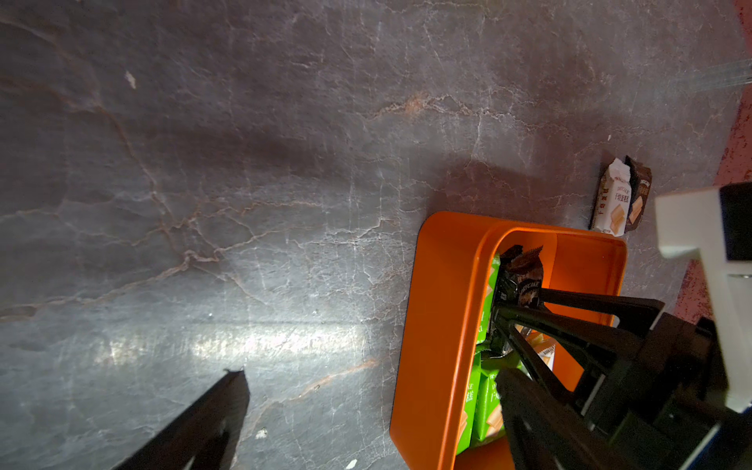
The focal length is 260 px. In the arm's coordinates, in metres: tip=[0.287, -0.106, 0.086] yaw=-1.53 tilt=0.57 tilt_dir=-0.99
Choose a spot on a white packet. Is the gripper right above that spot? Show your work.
White packet: at (615, 193)
Going straight down, the gripper lands at: (312, 300)
Error right in the picture ≈ 0.346 m
Error up in the picture ≈ 0.052 m
Picture right, in the arm's axes = (cos(yaw), sin(yaw)) = (cos(-1.53), sin(-1.53)) = (0.041, -0.999)
Picture up, in the arm's axes = (-sin(yaw), cos(yaw)) = (0.999, 0.041)
Move = error right × picture right + error up × picture up = 0.346 × (0.041, -0.999) + 0.052 × (0.999, 0.041) = (0.066, -0.344) m
Target = tip + move = (0.287, -0.106) + (0.066, -0.344) = (0.353, -0.450) m
Length of the move = √(0.066² + (-0.344)²) = 0.350 m
Lined up (within 0.02 m)? 0.350 ≥ 0.02, so no
